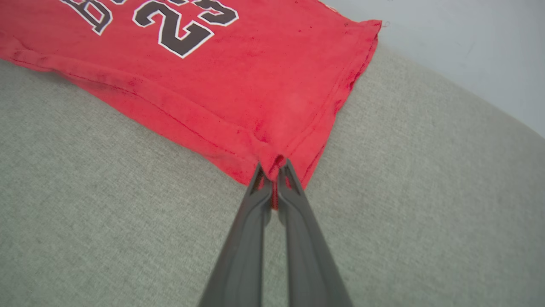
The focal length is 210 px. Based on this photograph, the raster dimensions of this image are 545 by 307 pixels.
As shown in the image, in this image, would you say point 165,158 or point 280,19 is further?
point 280,19

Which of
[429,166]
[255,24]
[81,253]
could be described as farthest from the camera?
[255,24]

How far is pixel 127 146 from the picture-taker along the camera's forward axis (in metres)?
0.153

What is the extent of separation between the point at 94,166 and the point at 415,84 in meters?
0.318

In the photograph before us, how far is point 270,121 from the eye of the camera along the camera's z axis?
16.8 cm

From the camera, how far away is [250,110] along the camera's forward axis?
17.3 centimetres

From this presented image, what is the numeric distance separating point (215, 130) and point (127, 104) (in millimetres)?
78

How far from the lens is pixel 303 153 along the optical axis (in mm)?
157

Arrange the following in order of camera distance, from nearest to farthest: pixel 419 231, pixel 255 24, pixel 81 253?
pixel 81 253 → pixel 419 231 → pixel 255 24

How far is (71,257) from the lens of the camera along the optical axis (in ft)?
0.409

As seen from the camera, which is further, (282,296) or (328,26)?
(328,26)

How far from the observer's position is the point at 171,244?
5.26 inches

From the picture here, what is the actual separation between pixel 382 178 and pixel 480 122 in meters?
0.170

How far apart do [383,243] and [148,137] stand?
19.3 cm

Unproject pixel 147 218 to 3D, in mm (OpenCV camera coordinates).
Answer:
(-82, 45, 137)

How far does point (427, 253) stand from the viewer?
0.153 m

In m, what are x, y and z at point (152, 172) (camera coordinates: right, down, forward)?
(-0.085, 0.015, 0.148)

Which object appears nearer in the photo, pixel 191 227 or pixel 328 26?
pixel 191 227

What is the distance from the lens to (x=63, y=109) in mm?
158

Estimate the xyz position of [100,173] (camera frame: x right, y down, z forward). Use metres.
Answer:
(-0.120, 0.016, 0.143)

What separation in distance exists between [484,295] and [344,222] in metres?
0.126

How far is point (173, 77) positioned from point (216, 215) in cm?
12.6

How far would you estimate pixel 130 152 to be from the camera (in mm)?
151
